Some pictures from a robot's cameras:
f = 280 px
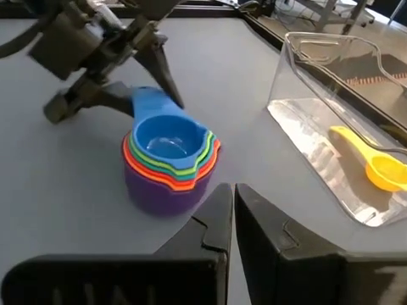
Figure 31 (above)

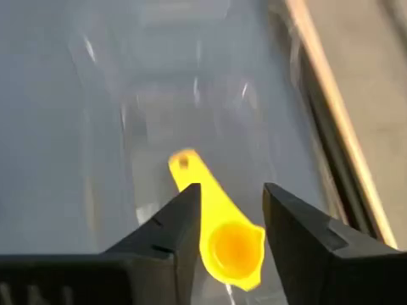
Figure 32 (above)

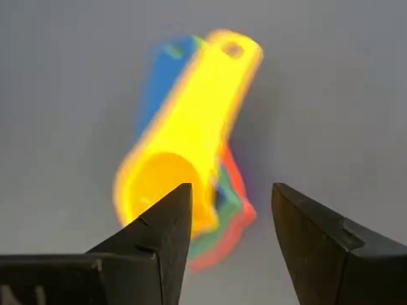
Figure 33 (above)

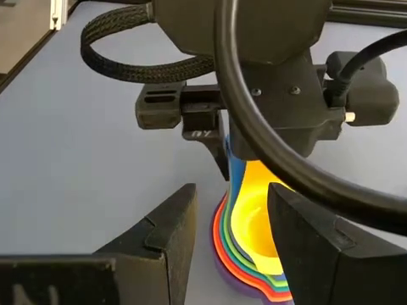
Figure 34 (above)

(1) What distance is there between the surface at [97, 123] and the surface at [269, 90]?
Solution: 26.3 cm.
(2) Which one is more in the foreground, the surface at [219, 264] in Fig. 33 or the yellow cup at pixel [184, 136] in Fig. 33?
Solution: The yellow cup at pixel [184, 136] in Fig. 33.
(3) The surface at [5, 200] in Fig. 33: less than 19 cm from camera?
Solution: No.
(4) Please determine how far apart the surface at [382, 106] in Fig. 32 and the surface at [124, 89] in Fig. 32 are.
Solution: 117.0 cm.
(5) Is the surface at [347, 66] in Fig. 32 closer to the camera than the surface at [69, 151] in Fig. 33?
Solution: No.
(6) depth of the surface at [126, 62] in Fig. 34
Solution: 41.2 cm.
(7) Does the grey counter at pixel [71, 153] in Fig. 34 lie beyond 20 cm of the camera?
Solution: Yes.
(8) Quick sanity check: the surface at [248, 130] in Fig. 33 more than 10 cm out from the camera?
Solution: Yes.
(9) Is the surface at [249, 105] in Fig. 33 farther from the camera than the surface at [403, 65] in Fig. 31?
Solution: No.
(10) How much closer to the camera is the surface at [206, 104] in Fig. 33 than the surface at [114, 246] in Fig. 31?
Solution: 7.6 cm.
